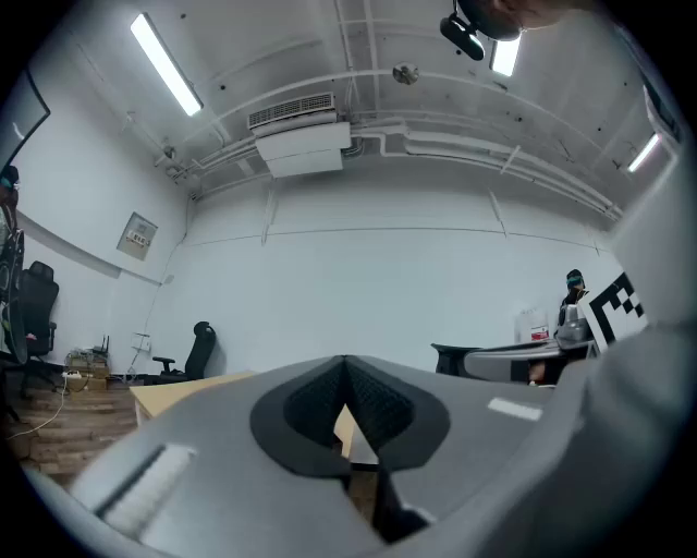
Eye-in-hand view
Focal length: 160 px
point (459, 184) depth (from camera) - 1.710 metres.
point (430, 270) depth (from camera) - 1.385 metres.
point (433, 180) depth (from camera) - 1.773 metres.
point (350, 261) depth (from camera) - 1.517 metres.
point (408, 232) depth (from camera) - 1.542 metres.
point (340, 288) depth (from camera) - 1.440 metres.
